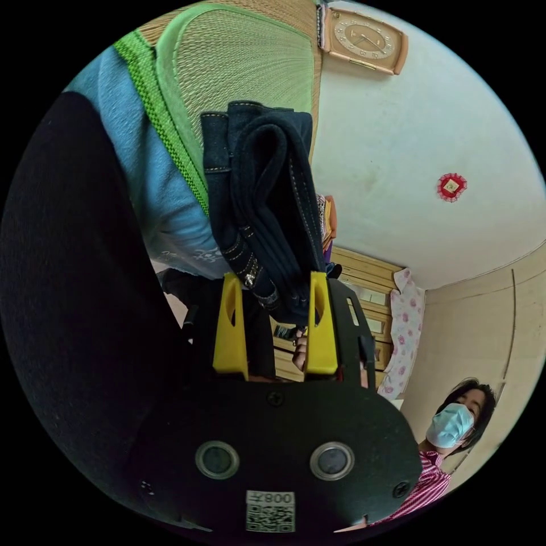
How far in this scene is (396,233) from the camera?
1.23 meters

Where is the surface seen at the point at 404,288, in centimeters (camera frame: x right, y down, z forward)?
(162.0, 12.4, 162.7)

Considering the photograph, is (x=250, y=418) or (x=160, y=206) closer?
(x=250, y=418)

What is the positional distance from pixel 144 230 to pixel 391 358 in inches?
85.14

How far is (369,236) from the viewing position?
4.669ft

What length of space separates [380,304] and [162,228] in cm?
208.9

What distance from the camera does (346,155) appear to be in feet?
2.51

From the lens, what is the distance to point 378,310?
1.66 meters

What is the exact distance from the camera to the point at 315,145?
775mm

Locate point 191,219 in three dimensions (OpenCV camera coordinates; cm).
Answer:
(-9.2, -6.4, 15.4)

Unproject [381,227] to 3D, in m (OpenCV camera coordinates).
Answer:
(0.972, -0.472, 1.235)

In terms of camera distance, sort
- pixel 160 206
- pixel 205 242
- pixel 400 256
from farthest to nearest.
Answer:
1. pixel 400 256
2. pixel 205 242
3. pixel 160 206

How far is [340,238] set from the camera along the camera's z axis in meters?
1.62

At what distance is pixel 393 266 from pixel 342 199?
121.4 centimetres

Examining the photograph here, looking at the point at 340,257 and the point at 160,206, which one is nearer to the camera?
the point at 160,206

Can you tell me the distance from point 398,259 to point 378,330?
2.878ft

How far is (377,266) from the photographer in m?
1.72

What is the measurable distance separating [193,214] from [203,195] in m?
0.03

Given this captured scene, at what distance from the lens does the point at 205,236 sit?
191mm

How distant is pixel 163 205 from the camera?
11.7 cm

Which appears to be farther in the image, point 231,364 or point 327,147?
point 327,147

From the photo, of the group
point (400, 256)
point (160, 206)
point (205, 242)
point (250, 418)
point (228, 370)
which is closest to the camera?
point (250, 418)

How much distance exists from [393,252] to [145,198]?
202.0cm
